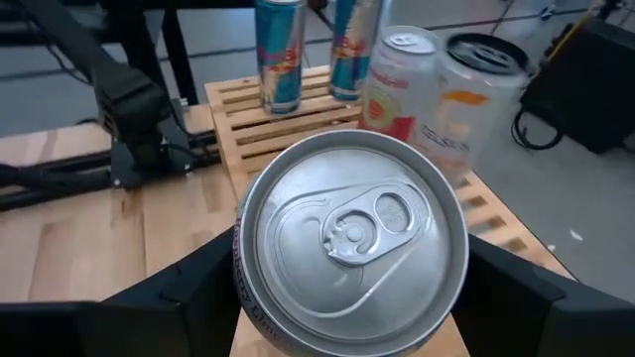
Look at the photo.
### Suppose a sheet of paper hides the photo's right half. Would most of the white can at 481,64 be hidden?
yes

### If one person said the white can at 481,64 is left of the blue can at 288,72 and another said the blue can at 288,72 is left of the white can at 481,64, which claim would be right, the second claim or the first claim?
the second claim

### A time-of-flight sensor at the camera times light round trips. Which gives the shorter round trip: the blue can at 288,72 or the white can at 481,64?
the white can

